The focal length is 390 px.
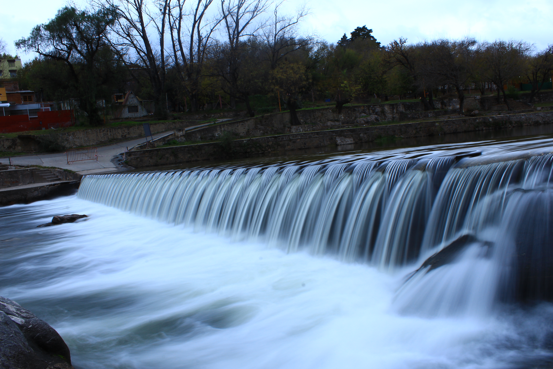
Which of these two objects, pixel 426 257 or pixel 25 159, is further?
pixel 25 159

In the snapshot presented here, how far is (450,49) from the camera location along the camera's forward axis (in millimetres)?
34062

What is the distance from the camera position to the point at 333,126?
3191cm

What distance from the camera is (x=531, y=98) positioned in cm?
3844

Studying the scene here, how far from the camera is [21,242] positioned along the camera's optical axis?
961 cm

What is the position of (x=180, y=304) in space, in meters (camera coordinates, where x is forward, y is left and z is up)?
(5.47, 1.35, -1.69)

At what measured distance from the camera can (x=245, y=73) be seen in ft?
113

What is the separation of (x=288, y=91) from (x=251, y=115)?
17.9 ft

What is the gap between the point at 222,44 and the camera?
3700 cm

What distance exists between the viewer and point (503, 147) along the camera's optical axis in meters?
7.38

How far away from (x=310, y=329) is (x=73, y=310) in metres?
3.48

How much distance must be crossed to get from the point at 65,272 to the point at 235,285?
3556 millimetres

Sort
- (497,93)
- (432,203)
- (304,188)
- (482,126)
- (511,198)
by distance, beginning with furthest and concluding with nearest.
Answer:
(497,93) > (482,126) > (304,188) > (432,203) > (511,198)

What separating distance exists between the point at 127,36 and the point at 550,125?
3793 cm

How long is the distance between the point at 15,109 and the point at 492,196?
63854mm

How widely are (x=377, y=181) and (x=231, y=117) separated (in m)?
37.6

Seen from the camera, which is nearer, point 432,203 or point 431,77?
point 432,203

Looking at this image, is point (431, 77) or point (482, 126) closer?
point (482, 126)

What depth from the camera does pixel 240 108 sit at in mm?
48531

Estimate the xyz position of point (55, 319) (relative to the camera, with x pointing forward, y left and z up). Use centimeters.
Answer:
(520, 297, -182)

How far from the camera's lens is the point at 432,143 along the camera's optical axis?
44.2ft

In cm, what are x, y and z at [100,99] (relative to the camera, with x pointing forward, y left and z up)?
(3438, 1558, 750)

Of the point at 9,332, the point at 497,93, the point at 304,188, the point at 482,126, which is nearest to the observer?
the point at 9,332
